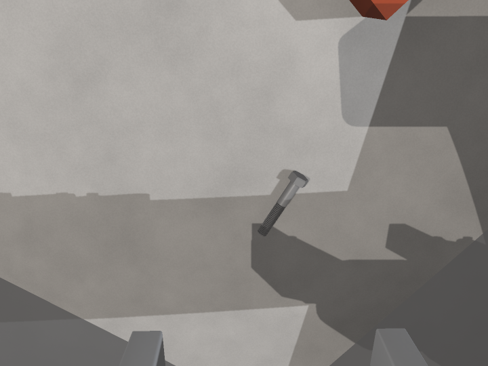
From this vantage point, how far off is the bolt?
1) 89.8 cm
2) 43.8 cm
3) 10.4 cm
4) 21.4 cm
4

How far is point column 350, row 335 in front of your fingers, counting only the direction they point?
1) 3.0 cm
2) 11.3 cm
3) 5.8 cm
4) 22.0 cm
2

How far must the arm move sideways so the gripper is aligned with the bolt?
1.6 cm to the right.

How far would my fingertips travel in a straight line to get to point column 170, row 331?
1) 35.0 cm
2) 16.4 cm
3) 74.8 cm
2

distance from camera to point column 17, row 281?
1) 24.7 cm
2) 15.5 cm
1

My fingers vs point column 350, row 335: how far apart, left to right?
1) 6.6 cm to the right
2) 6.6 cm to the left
1

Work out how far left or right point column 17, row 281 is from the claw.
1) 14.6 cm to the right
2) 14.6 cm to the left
2

